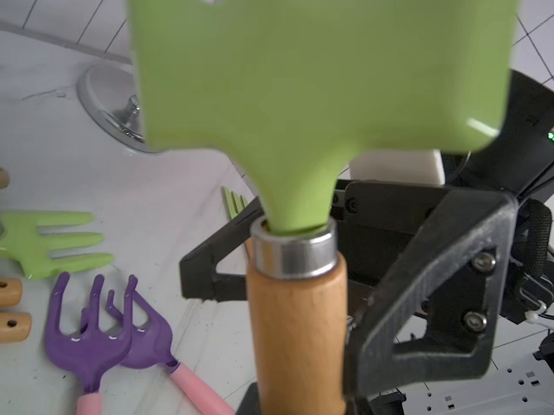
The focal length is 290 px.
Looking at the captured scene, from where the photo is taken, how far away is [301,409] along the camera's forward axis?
0.066 m

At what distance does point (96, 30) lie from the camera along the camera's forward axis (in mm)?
544

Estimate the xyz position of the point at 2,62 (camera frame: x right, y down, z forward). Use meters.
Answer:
(-0.334, -0.165, 0.397)

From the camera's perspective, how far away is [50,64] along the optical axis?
0.451m

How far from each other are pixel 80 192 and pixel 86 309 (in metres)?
0.140

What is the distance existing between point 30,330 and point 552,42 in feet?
2.882

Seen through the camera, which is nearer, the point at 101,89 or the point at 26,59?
the point at 26,59

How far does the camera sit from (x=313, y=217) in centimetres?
6.2

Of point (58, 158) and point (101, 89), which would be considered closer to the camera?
point (58, 158)

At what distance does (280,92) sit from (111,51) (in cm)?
67.1

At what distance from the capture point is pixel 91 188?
392mm

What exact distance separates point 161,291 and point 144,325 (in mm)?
53

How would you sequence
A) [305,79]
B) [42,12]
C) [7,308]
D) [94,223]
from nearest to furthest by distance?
1. [305,79]
2. [7,308]
3. [94,223]
4. [42,12]

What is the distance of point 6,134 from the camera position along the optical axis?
35.1 centimetres

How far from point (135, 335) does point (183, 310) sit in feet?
0.253

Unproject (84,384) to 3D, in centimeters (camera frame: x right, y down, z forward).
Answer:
(-17.4, 15.2, 27.0)

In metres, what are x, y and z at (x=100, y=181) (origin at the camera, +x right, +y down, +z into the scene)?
(-0.232, -0.031, 0.408)

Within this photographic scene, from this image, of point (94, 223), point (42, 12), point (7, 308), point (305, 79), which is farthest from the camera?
point (42, 12)

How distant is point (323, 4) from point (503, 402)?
0.484m

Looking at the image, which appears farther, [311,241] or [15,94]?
[15,94]

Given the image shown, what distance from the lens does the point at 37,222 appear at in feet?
1.052

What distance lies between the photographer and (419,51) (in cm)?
4.5

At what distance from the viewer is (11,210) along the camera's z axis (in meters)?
0.312
